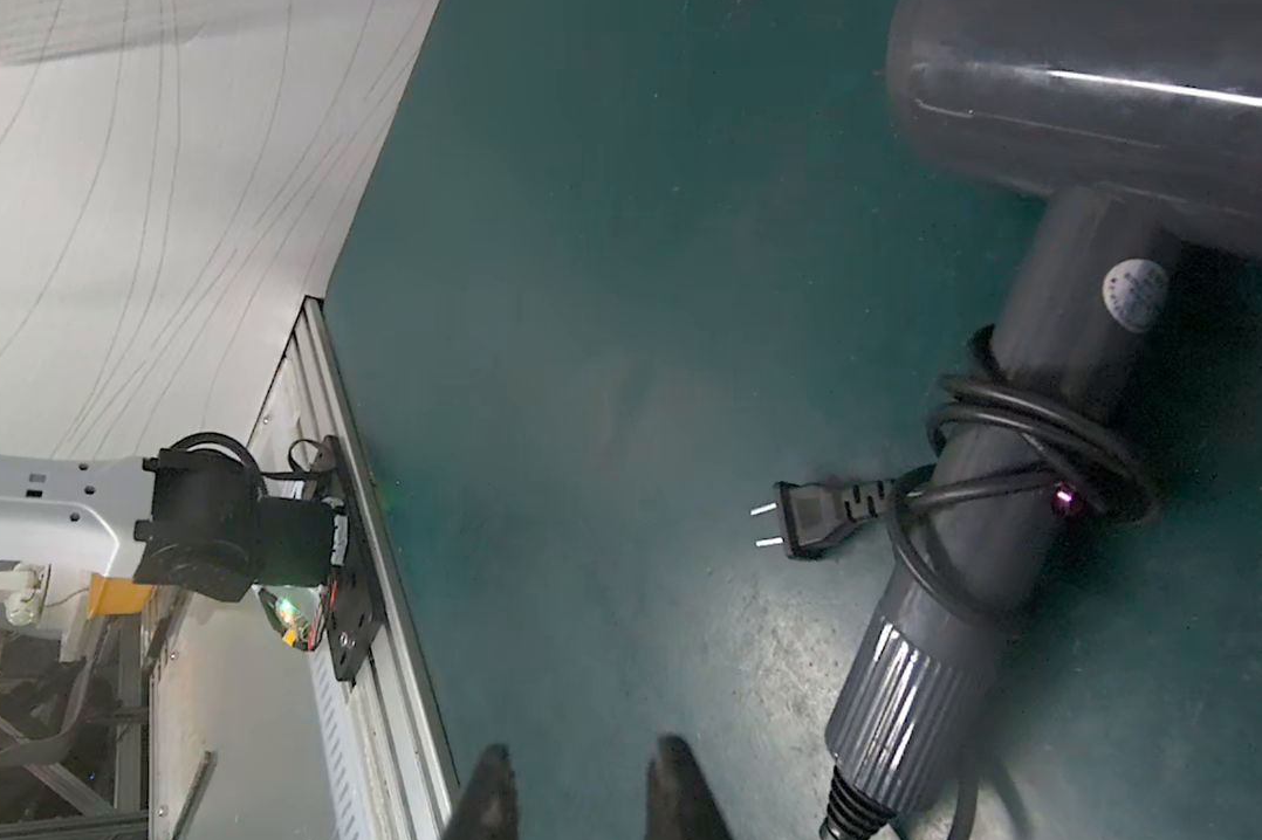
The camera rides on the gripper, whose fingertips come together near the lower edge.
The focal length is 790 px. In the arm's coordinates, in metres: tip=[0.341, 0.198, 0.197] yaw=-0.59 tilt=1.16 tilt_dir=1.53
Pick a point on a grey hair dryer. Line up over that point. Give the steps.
Grey hair dryer: at (1227, 69)
Going straight down, the gripper lands at: (576, 790)
Error right in the image ≈ 0.071 m
Error up in the image ≈ 0.127 m
Image right, in the arm's axes = (cos(yaw), sin(yaw)) = (cos(-0.59), sin(-0.59)) = (0.831, -0.556)
Image up, in the arm's axes = (-sin(yaw), cos(yaw)) = (0.556, 0.831)
Move = error right × image right + error up × image up = 0.071 × (0.831, -0.556) + 0.127 × (0.556, 0.831) = (0.130, 0.066) m
Target = tip + move = (0.341, 0.198) + (0.130, 0.066) = (0.471, 0.264) m
Length of the move = √(0.130² + 0.066²) = 0.146 m
Already lined up (within 0.02 m)? 0.146 ≥ 0.02, so no
